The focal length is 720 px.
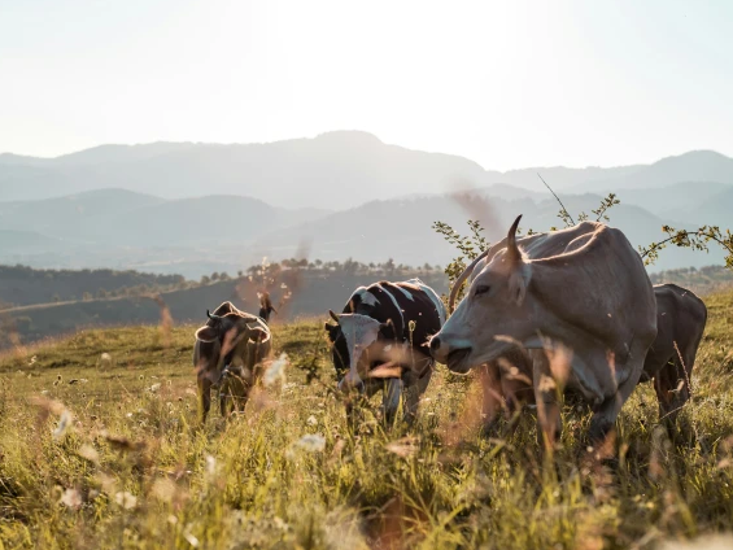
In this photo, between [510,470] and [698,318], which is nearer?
[510,470]

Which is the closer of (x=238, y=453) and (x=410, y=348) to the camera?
(x=238, y=453)

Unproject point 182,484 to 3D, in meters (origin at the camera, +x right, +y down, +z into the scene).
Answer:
(-1.15, 1.31, 4.44)

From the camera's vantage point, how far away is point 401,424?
5.94m

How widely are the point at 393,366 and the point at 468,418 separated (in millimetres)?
1004

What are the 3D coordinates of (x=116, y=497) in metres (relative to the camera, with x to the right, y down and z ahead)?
(-1.26, 1.12, 3.57)

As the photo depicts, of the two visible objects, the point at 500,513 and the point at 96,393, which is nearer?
the point at 500,513

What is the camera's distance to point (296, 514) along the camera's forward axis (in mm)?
3642

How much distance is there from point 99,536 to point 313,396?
482cm

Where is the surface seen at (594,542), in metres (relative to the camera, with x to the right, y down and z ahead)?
(0.93, 1.09, 2.90)

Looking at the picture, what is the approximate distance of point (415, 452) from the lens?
4680 millimetres

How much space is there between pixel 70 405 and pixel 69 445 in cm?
476

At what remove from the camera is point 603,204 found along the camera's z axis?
10375 millimetres

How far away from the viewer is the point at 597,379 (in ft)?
20.3

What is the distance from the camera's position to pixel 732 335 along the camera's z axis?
1445 centimetres

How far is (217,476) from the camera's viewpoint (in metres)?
4.16

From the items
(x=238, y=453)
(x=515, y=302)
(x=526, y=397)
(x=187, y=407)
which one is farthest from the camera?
(x=187, y=407)

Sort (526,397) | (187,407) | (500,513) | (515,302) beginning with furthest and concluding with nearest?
(187,407)
(526,397)
(515,302)
(500,513)

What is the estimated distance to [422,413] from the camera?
308 inches

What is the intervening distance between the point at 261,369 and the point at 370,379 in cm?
242

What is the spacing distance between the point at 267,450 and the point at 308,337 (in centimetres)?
1592

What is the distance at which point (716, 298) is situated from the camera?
64.6ft

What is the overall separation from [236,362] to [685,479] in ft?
18.8
